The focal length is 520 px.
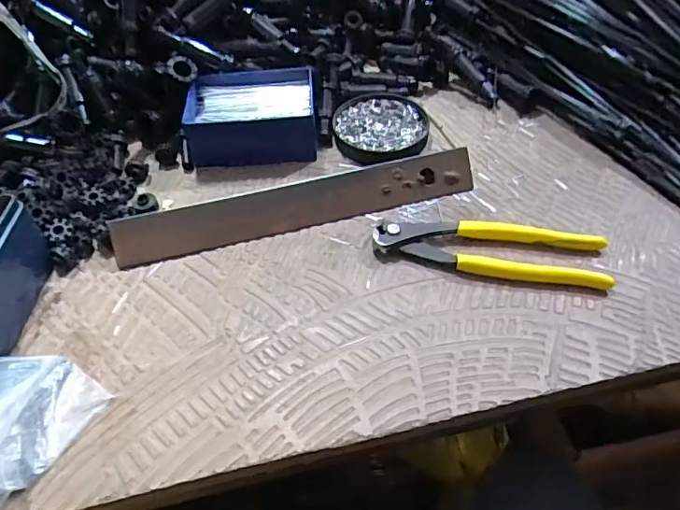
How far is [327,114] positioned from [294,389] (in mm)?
268

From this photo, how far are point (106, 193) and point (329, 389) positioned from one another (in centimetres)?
24.4

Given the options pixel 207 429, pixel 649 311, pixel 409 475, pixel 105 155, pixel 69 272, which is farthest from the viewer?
pixel 409 475

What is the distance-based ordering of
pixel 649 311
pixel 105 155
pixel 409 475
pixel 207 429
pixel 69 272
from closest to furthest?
pixel 207 429, pixel 649 311, pixel 69 272, pixel 105 155, pixel 409 475

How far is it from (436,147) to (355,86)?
0.103m

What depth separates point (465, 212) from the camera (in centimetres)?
41.8

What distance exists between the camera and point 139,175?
45.2cm

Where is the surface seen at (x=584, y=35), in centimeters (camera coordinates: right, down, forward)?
(23.8, -21.4, 50.9)

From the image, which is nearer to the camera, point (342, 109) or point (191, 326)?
point (191, 326)

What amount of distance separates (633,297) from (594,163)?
0.462 feet

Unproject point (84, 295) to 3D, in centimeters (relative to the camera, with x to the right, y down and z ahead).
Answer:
(-18.6, 3.0, 38.0)

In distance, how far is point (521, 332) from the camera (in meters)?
0.346

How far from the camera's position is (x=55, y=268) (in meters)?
0.394

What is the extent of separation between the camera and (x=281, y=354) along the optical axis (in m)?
0.342

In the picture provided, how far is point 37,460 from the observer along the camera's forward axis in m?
0.298

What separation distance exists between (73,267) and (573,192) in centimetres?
39.9

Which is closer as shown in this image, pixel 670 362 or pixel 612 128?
pixel 670 362

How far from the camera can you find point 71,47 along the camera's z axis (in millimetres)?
476

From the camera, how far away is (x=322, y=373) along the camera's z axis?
33.2 centimetres

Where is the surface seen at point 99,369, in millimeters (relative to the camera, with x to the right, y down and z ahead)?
(-157, 74, 340)

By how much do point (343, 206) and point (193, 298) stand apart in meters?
0.134

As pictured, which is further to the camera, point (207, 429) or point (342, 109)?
point (342, 109)

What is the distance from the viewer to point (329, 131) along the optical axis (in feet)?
1.564
